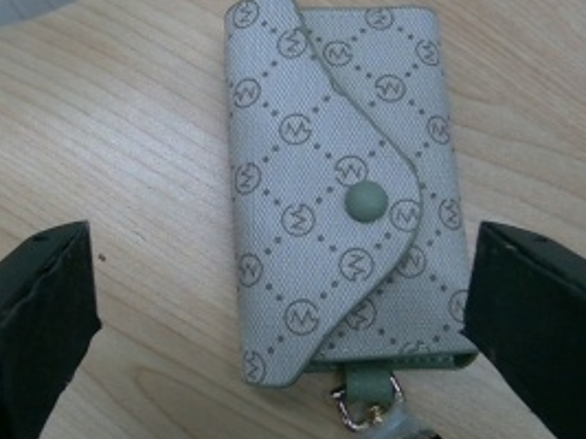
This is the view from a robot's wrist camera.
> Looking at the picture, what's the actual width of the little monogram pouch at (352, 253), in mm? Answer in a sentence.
In reality, the little monogram pouch at (352, 253) is 61 mm wide.
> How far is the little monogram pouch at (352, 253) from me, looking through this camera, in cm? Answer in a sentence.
The little monogram pouch at (352, 253) lies at roughly 11.9 cm from the camera.
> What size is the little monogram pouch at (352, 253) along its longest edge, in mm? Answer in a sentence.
A ruler laid along the little monogram pouch at (352, 253) would read about 99 mm.
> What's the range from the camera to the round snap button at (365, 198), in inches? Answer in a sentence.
In this image, the depth of the round snap button at (365, 198) is roughly 4.7 in.
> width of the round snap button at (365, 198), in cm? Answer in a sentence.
The real-world width of the round snap button at (365, 198) is close to 1.1 cm.
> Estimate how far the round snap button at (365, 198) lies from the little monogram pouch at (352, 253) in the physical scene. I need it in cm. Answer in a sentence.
Going straight from the little monogram pouch at (352, 253) to the round snap button at (365, 198) covers 1.4 cm.
